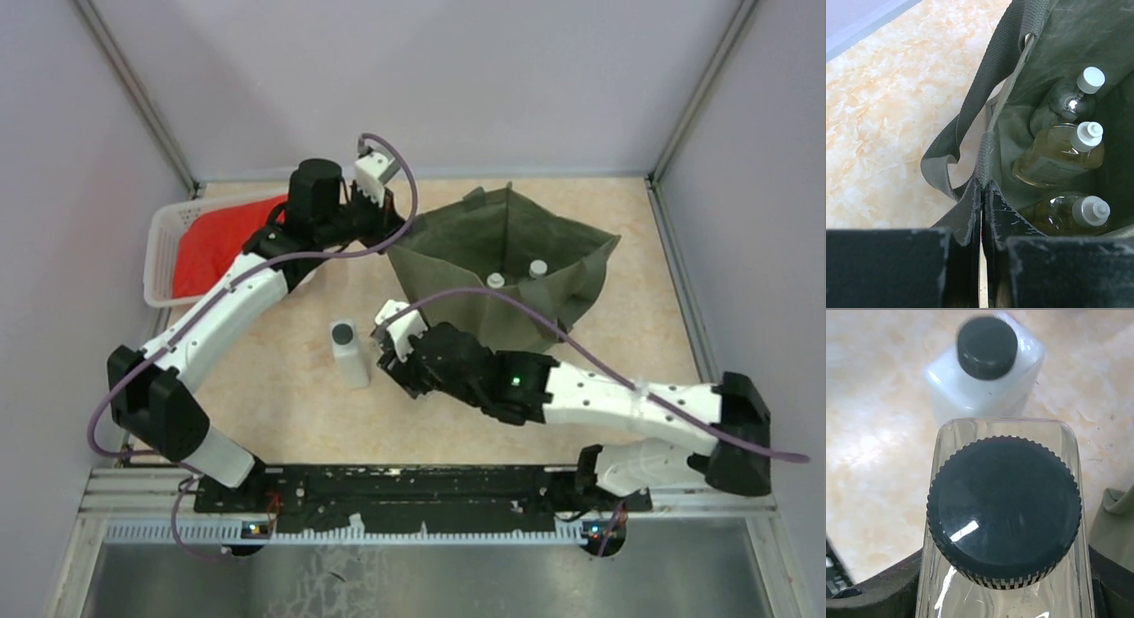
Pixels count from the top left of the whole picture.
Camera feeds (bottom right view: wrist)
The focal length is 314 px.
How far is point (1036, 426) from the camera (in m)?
0.10
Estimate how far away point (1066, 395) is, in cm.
37.7
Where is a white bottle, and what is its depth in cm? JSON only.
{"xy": [985, 374], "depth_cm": 18.1}
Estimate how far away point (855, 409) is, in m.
0.34
